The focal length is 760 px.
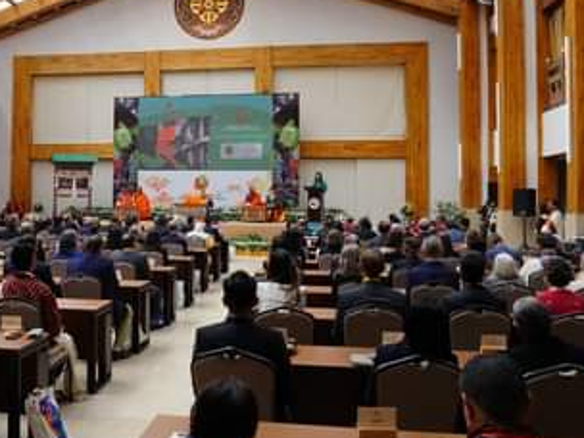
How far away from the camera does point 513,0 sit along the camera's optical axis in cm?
1546

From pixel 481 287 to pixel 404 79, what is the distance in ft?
55.4

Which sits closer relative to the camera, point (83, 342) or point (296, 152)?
point (83, 342)

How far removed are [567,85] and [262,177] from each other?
400 inches

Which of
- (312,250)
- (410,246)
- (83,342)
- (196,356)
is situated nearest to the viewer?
(196,356)

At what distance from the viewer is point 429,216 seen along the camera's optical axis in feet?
68.3

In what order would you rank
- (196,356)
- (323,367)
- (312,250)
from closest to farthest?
(196,356) → (323,367) → (312,250)

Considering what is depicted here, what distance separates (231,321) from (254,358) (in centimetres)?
29

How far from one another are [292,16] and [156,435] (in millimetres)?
19828

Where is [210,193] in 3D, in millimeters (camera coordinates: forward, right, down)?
(20668, -2265, -713)

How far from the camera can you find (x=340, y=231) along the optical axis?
484 inches

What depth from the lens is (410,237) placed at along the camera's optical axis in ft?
33.7

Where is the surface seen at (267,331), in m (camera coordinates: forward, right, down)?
(3.59, -0.12, 0.52)

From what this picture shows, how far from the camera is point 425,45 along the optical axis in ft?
69.0

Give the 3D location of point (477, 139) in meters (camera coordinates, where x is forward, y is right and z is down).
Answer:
(19.88, 4.59, -2.03)

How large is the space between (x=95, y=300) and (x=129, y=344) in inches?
40.7

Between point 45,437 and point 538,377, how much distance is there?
8.50ft

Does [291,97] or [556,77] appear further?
[291,97]

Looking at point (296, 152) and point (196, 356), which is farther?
point (296, 152)

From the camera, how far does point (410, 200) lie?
21.1 meters

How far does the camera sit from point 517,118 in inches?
611

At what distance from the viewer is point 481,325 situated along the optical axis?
4776 mm

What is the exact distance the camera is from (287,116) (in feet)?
67.6
